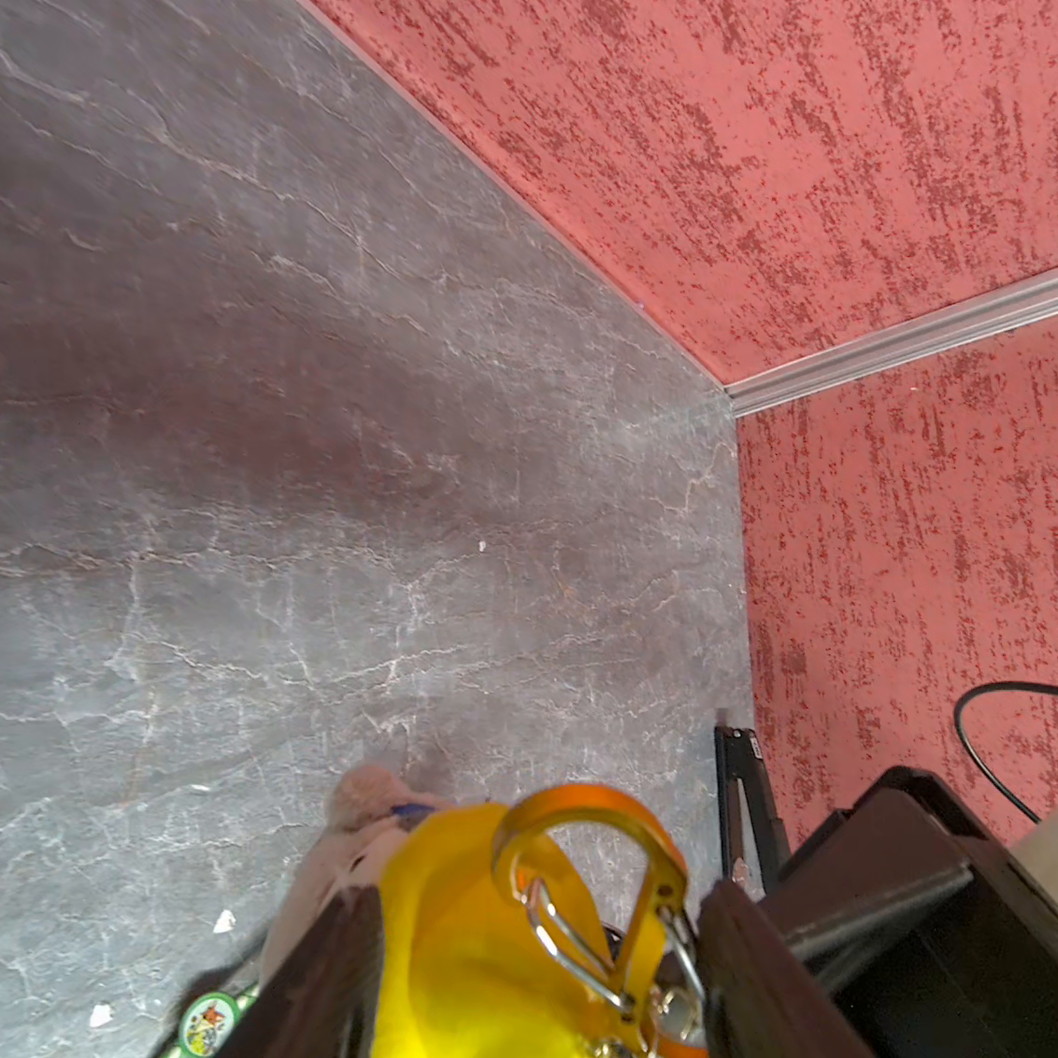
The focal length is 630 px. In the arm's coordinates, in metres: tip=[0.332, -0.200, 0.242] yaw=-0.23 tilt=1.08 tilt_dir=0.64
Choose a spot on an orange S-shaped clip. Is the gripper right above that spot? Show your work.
Orange S-shaped clip: pixel (653, 1037)
Going straight down, the gripper lands at: (64, 813)
Gap right in the image ≈ 0.026 m
Gap up in the image ≈ -0.023 m
Image right, in the arm's axes = (cos(yaw), sin(yaw)) = (cos(-0.23), sin(-0.23)) = (0.974, -0.228)
Image up, in the arm's axes = (-sin(yaw), cos(yaw)) = (0.228, 0.974)
Move = gap right * image right + gap up * image up = 0.026 * (0.974, -0.228) + (-0.023) * (0.228, 0.974) = (0.020, -0.028) m
Target = tip + move = (0.332, -0.200) + (0.020, -0.028) = (0.352, -0.228) m
Length of the move = sqrt(0.020^2 + (-0.028)^2) = 0.034 m
Lined up (within 0.02 m)? 0.034 >= 0.02, so no
